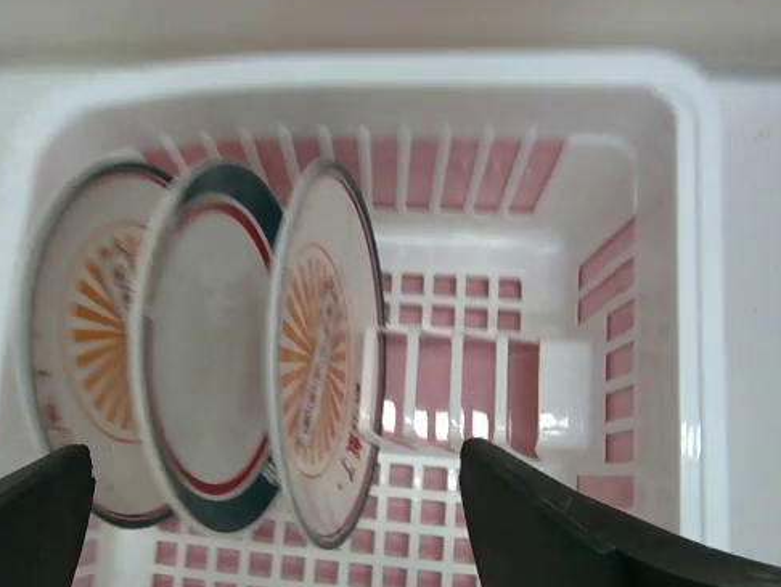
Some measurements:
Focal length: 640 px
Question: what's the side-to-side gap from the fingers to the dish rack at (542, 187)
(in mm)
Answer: Something like 139 mm right.

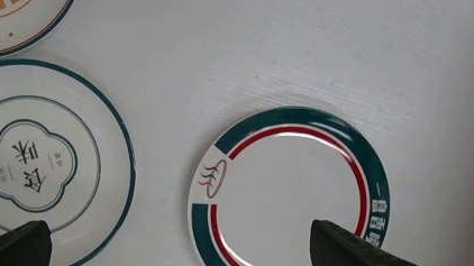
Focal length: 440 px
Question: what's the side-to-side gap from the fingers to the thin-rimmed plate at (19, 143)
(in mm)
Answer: Something like 140 mm left.

